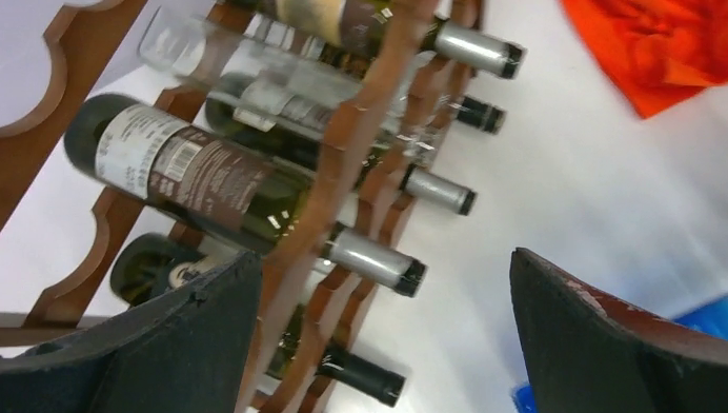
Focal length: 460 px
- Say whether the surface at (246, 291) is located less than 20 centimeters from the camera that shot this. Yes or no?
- Yes
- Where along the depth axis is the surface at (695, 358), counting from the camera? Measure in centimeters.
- 5.9 centimeters.
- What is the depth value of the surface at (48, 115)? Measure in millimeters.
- The camera is 308 millimeters from the surface at (48, 115).
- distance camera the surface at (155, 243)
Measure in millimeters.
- Somewhere near 458 millimeters.
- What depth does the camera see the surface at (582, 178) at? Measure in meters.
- 0.469 meters from the camera.
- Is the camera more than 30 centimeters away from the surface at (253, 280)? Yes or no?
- No
